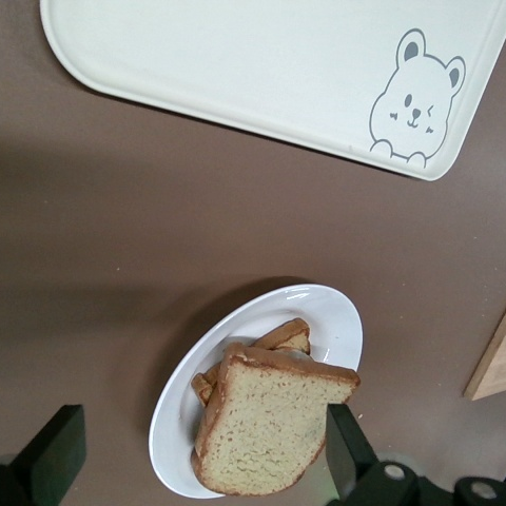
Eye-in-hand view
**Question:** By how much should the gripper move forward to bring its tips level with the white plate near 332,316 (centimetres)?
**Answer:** 20.4 centimetres

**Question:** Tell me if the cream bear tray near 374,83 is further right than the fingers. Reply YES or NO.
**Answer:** YES

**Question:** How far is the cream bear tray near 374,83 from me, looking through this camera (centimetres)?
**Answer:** 31.7 centimetres

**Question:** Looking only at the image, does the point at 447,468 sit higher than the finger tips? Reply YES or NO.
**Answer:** NO

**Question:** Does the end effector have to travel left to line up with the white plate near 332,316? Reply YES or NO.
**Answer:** NO

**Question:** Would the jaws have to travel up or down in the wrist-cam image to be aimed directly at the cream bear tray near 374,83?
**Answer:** up

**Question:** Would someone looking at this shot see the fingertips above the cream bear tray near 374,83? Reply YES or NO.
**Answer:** NO

